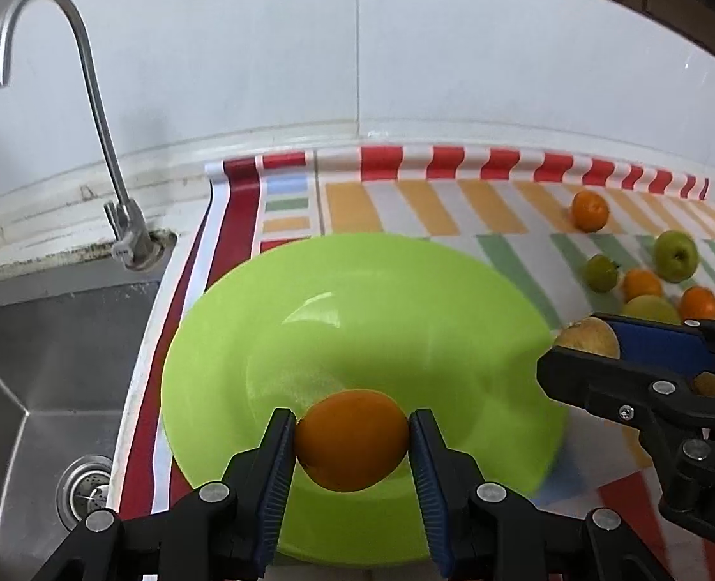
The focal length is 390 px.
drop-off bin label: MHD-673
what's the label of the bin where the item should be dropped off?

MHD-673

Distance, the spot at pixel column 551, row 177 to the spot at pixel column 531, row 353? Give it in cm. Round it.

30cm

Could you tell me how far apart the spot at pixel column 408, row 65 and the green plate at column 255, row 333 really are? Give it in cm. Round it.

30cm

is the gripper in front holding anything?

yes, it's holding an orange fruit between its two fingers.

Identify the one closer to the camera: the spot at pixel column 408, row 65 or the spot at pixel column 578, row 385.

The spot at pixel column 578, row 385

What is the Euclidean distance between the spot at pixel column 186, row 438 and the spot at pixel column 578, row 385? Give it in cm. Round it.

17cm

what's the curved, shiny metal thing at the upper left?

a faucet

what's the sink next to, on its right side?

a counter with a striped cloth

